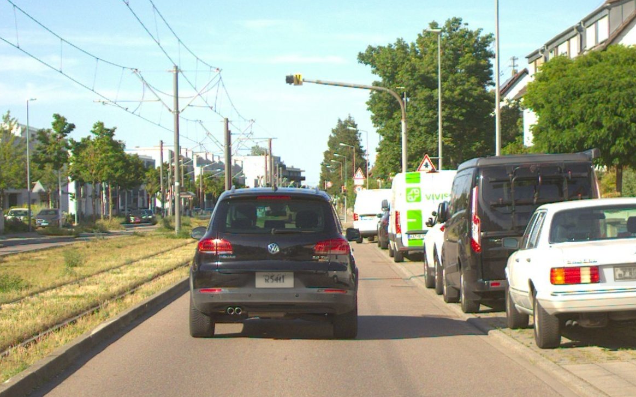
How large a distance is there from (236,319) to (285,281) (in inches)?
34.8

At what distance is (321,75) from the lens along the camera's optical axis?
62863mm

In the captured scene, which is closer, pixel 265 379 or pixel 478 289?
pixel 265 379

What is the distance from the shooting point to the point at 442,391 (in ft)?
48.4

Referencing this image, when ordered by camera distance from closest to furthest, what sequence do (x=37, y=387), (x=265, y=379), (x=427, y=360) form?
1. (x=37, y=387)
2. (x=265, y=379)
3. (x=427, y=360)

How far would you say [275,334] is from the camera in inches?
824

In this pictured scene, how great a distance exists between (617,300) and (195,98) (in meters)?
61.4

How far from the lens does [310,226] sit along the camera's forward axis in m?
19.5

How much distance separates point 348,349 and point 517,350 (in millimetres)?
1755

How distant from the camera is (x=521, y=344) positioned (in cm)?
1968

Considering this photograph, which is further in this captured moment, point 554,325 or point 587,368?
point 554,325

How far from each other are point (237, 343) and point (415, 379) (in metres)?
4.17

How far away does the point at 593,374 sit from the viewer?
15623 mm

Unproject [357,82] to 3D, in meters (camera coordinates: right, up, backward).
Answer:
(1.32, 3.90, -63.29)

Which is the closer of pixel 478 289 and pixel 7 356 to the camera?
pixel 7 356

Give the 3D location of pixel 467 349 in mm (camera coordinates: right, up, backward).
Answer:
(1525, -1529, -19062)

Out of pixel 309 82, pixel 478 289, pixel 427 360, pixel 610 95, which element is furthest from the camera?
pixel 309 82

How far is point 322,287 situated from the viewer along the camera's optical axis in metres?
19.5

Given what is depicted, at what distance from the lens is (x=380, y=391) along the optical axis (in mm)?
14649

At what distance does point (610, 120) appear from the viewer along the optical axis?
3949cm

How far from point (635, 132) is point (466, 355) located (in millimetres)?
22013

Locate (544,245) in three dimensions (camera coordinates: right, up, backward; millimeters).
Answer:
(2395, -492, -19846)

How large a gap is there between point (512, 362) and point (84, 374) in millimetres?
4004
